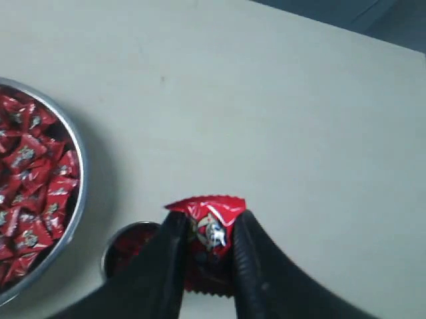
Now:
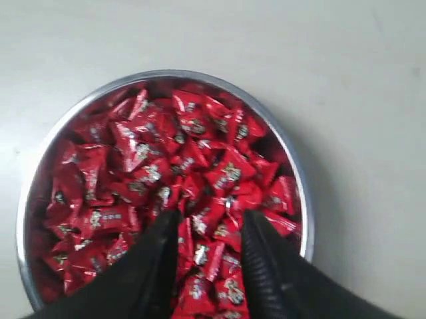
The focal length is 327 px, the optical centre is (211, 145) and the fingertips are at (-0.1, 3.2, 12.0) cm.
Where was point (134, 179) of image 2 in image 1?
out of view
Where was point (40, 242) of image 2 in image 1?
out of view
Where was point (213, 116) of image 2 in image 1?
[8, 111]
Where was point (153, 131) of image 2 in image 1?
out of view
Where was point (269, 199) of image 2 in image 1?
[58, 168]
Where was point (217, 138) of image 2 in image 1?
[13, 128]
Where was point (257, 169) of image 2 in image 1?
[48, 148]
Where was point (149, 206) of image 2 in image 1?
out of view
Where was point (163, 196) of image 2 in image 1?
out of view
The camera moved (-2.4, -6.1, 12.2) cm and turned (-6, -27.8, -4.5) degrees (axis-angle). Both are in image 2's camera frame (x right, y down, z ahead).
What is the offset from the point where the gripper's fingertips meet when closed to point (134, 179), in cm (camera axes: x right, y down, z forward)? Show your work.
Match in image 1: out of view, so can't triangulate
Depth ≈ 27.5 cm
Right of the camera = (x - centre x) * depth / focal length = (134 - 211) * 27.5 / 327 = -6.5 cm
Down from the camera = (y - centre y) * depth / focal length = (179 - 145) * 27.5 / 327 = 2.9 cm
From the fingertips = (right, down, depth) - fingertips = (-6.5, 2.9, 27.5) - (-0.1, 3.2, 12.0) = (-6.4, -0.3, 15.5) cm
Between the fingers? no
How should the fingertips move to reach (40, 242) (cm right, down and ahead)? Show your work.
Match in image 1: out of view, so can't triangulate
Depth ≈ 27.0 cm
Right of the camera ≈ -13.9 cm
Down from the camera ≈ 7.9 cm
From the fingertips = (right, down, depth) - fingertips = (-13.9, 7.9, 27.0) - (-0.1, 3.2, 12.0) = (-13.8, 4.7, 15.0) cm
Between the fingers? no
